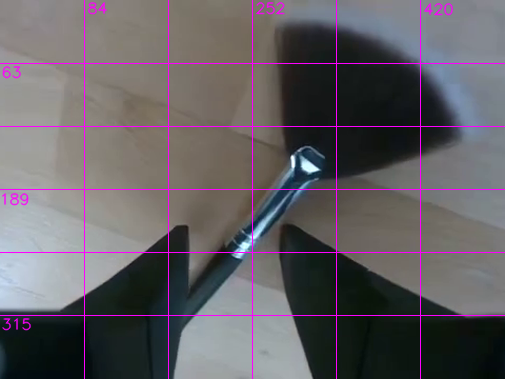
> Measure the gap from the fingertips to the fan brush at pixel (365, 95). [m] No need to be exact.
0.06 m.
